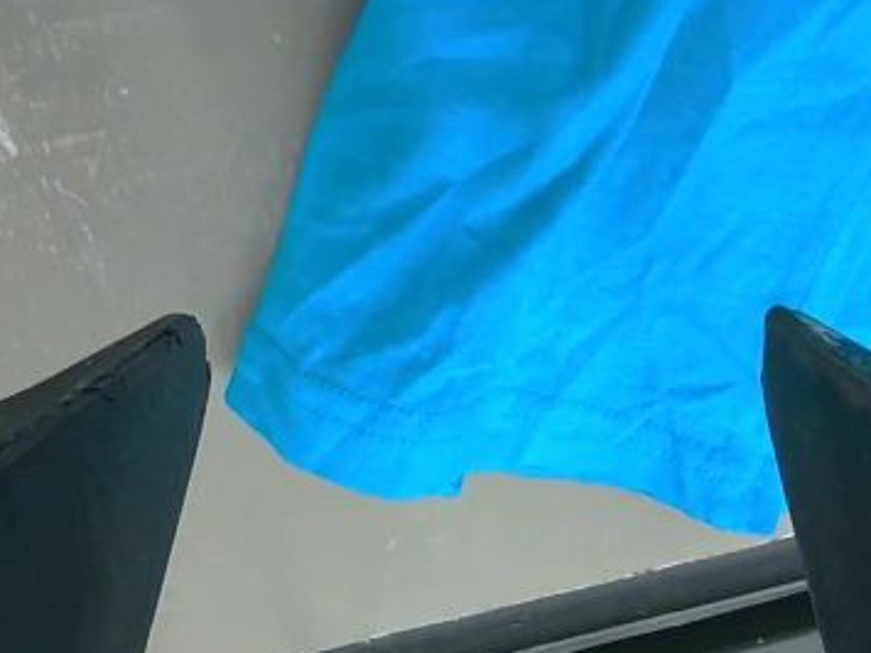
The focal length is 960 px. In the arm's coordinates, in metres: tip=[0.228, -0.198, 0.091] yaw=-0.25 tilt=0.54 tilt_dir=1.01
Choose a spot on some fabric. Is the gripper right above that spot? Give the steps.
Fabric: at (675, 57)
Going straight down, the gripper lands at: (436, 216)
Error right in the image ≈ 0.055 m
Error up in the image ≈ 0.028 m
Image right, in the arm's axes = (cos(yaw), sin(yaw)) = (cos(-0.25), sin(-0.25)) = (0.969, -0.247)
Image up, in the arm's axes = (-sin(yaw), cos(yaw)) = (0.247, 0.969)
Move = error right × image right + error up × image up = 0.055 × (0.969, -0.247) + 0.028 × (0.247, 0.969) = (0.060, 0.014) m
New position = tip + move = (0.228, -0.198) + (0.060, 0.014) = (0.288, -0.184) m
Distance to move = √(0.060² + 0.014²) = 0.062 m
Lined up (within 0.02 m)? 0.062 ≥ 0.02, so no
